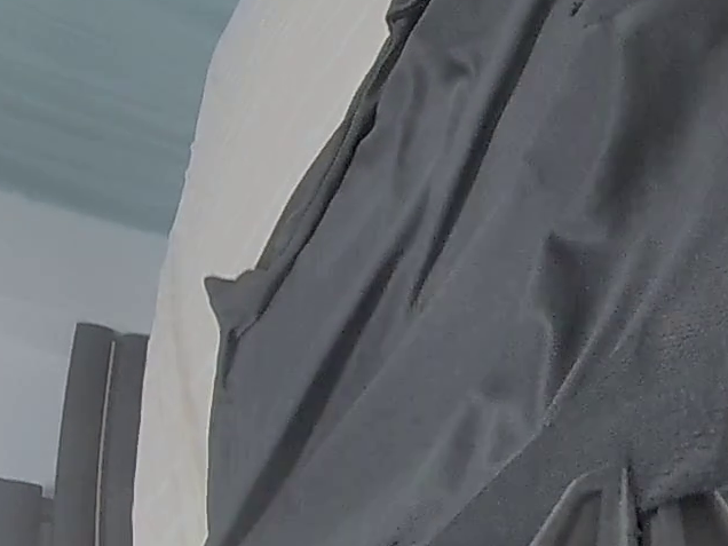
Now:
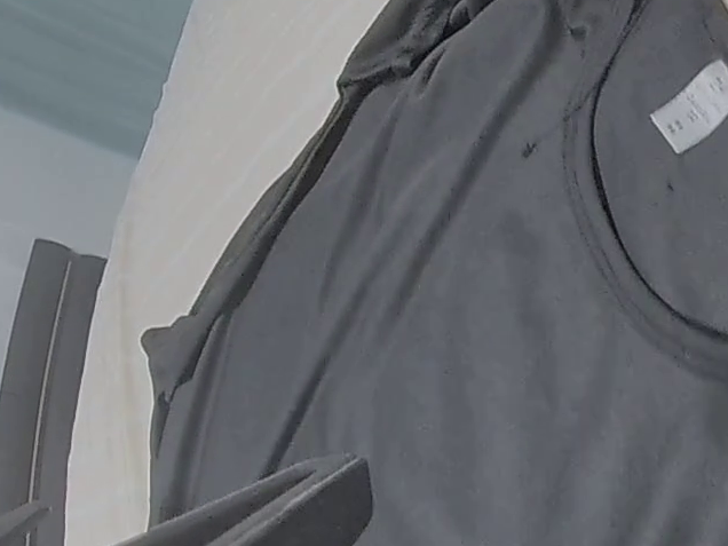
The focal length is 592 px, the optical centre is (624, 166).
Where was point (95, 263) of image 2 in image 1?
[139, 340]
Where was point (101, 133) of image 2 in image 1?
[129, 214]
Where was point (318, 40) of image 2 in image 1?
[352, 31]
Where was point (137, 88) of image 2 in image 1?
[160, 163]
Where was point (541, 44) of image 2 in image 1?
out of view
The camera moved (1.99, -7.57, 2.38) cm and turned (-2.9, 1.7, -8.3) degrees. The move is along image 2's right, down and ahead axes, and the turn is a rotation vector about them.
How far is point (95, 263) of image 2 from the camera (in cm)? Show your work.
Same point in image 1: (139, 340)
Lens distortion: too large to triangulate
Depth: about 179.8 cm
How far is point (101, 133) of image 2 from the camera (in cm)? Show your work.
Same point in image 1: (129, 214)
Lens distortion: too large to triangulate
Depth: about 191.0 cm
